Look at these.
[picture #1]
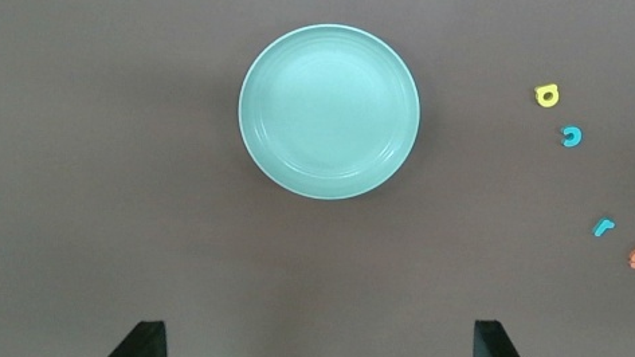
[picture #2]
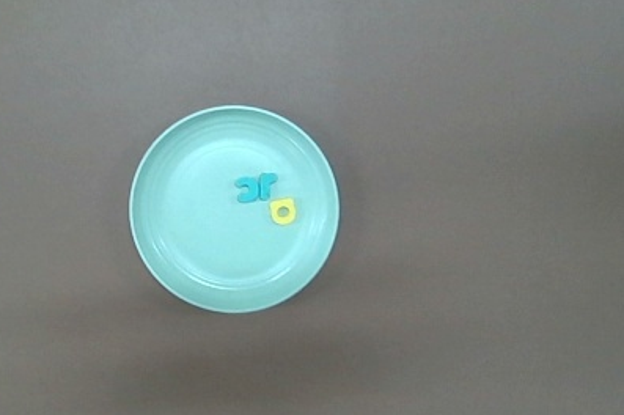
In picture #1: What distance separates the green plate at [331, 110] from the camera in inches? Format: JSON {"answer_in": 23.3}
